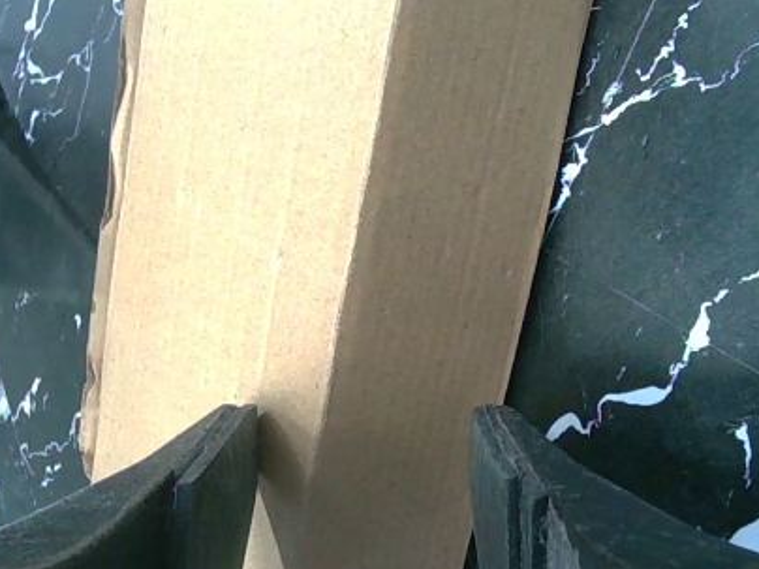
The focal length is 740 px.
Prompt: If we only count the gripper's forward direction, how far is the brown box at pixel (x=354, y=47) from the fingertips, in centimeters? Reply in plain English.
Response: 3.7 centimetres along the approach axis.

